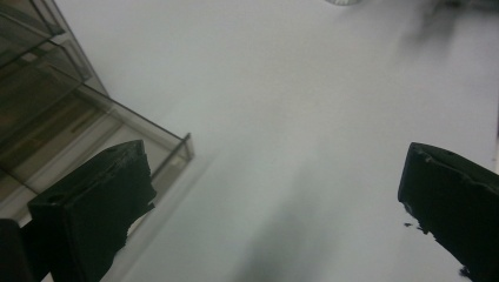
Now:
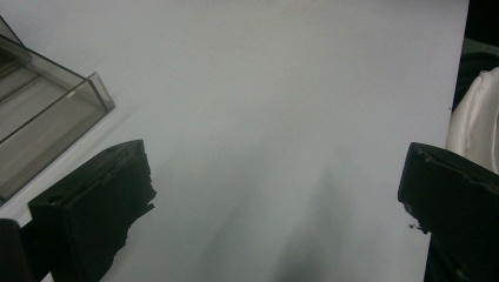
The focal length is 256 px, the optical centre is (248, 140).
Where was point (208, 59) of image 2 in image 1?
[270, 105]
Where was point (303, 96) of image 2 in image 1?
[359, 146]
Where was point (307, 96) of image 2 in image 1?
[363, 146]
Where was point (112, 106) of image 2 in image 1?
[192, 154]
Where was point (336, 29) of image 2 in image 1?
[381, 73]
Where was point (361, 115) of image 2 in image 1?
hidden
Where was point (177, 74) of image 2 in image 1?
[244, 121]
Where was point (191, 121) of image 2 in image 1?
[264, 171]
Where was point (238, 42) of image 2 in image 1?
[294, 87]
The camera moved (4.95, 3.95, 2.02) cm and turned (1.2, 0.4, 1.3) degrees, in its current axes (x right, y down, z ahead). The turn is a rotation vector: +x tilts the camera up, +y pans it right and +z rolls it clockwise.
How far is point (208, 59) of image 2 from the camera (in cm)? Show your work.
Same point in image 1: (270, 105)
Lens distortion: small
Corrected for the turn = (270, 105) rotated by (-1.2, -0.4, -1.3) degrees = (267, 110)
Disparity in x = 267 − 208 = 59 px
Pixels from centre = 267 − 248 = 19 px
Depth = (focal length × move right − pixels from centre × move ahead) ÷ disparity = (256 × 4.95 − 19 × 2.02) ÷ 59 = (1267.2 − 38.38) ÷ 59 = 1228.82 ÷ 59 = 20.8 cm
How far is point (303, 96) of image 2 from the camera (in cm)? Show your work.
Same point in image 1: (359, 146)
Lens distortion: small
Corrected for the turn = (359, 146) rotated by (-1.2, -0.4, -1.3) degrees = (357, 149)
Disparity in x = 357 − 303 = 54 px
Pixels from centre = 357 − 248 = 109 px
Depth = (focal length × move right − pixels from centre × move ahead) ÷ disparity = (256 × 4.95 − 109 × 2.02) ÷ 54 = (1267.2 − 220.18) ÷ 54 = 1047.02 ÷ 54 = 19.4 cm
